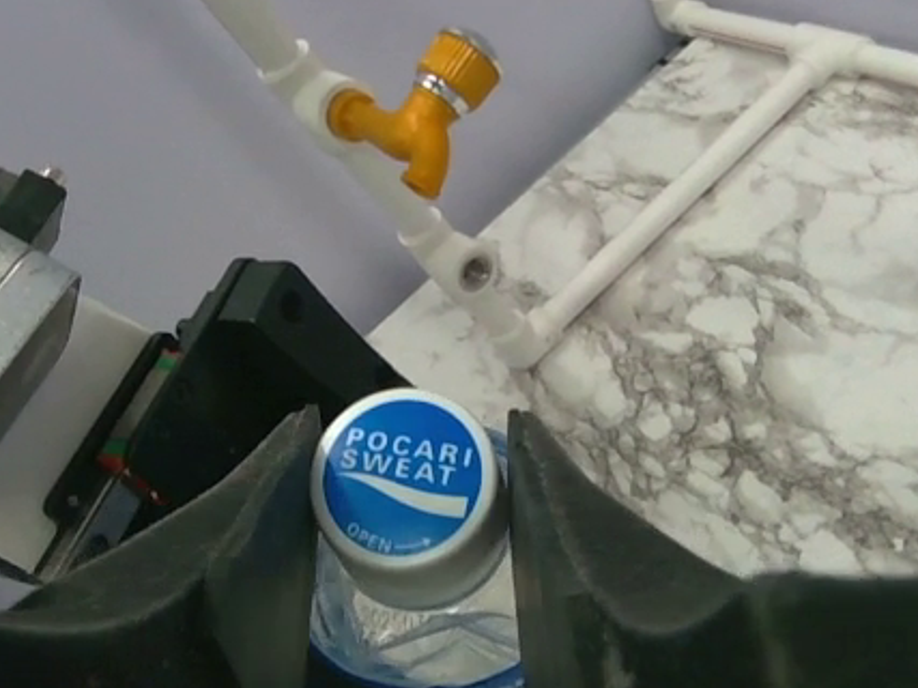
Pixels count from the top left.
The separation between the fingertips and the blue-labelled bottle measures 2.8 centimetres.
